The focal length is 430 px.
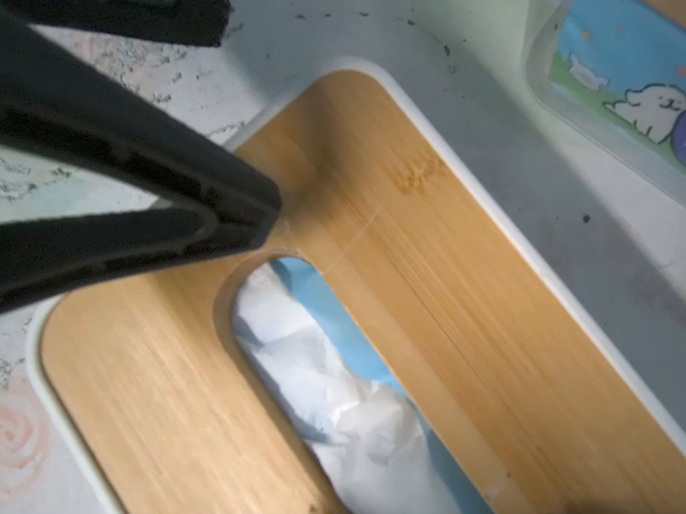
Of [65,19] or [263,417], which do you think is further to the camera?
[65,19]

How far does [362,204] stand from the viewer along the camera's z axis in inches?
4.52

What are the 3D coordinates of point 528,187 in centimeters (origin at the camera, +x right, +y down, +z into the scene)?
(8.1, -2.8, 17.7)

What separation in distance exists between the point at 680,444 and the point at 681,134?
0.342 ft

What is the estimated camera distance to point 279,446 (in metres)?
0.11

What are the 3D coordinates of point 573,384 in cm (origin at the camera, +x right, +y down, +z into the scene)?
(5.4, 2.8, 9.1)

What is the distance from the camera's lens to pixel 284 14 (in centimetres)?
22.7

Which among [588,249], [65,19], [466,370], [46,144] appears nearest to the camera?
[46,144]

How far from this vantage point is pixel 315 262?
0.374ft

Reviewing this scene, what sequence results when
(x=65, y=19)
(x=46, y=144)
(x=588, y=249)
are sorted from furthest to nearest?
(x=588, y=249)
(x=65, y=19)
(x=46, y=144)

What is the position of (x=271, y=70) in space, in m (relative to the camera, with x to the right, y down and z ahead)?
(-0.032, -0.083, 0.222)

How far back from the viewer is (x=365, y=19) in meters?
0.22

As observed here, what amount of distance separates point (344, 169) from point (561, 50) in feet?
0.31

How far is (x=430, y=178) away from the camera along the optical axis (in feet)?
0.37

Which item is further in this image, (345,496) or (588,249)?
(588,249)

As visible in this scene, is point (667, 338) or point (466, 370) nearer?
point (466, 370)

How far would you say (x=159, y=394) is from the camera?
0.382ft

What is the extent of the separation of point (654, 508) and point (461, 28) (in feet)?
0.64

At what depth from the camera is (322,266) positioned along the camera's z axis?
114 millimetres

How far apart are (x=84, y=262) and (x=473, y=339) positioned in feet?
0.27

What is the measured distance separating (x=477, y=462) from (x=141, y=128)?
9.1 cm

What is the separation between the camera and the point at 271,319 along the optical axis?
12.1 centimetres

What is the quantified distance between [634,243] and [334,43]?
16.2 cm
